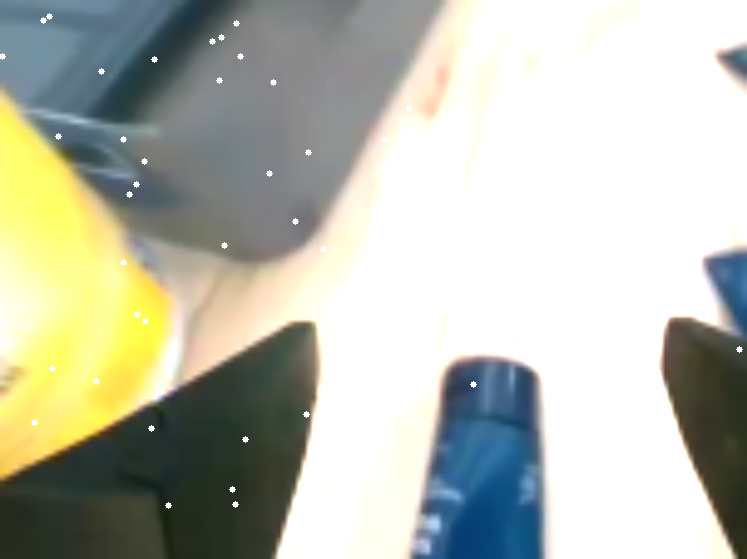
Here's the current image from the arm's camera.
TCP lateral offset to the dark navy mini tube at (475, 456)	Left 1mm
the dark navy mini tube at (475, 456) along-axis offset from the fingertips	35mm
